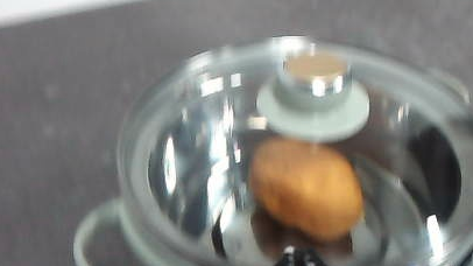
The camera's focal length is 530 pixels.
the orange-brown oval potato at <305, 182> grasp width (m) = 0.09
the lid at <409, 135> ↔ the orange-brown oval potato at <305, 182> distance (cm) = 9
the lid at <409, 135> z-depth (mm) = 400
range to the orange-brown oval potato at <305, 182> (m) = 0.37
